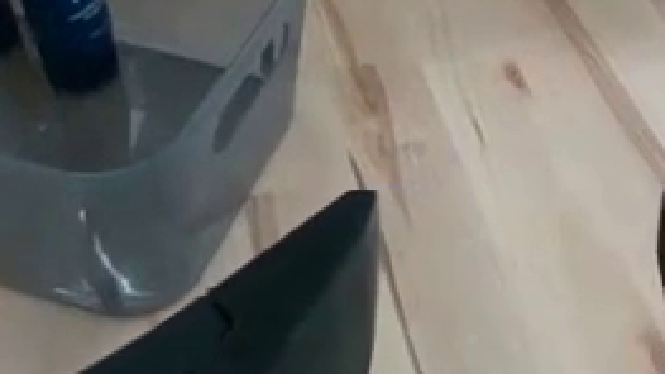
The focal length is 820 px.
the surface at 643,130 distance to camera:
344 millimetres
Euclidean distance the surface at 552,183 to the surface at 1,44:
237 millimetres
depth at the surface at 183,112:
346 millimetres
farther from camera (the surface at 431,324 vs the surface at 304,327):
the surface at 431,324
distance camera to the surface at 552,183:
325 millimetres
